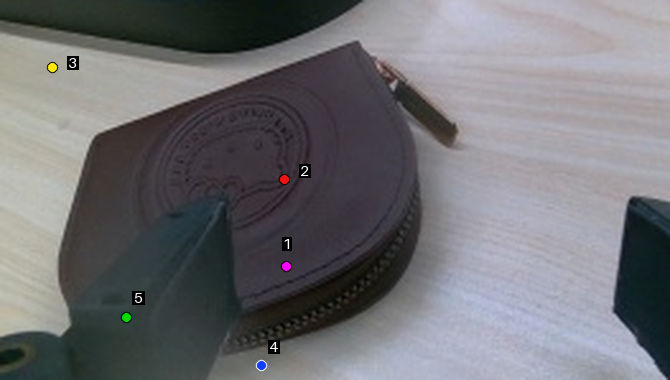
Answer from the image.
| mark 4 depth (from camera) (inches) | 6 |
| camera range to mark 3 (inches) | 11 |
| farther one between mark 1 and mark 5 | mark 1 |
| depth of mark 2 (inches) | 6 |
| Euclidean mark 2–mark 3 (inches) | 7 |
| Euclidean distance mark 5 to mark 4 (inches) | 4 |
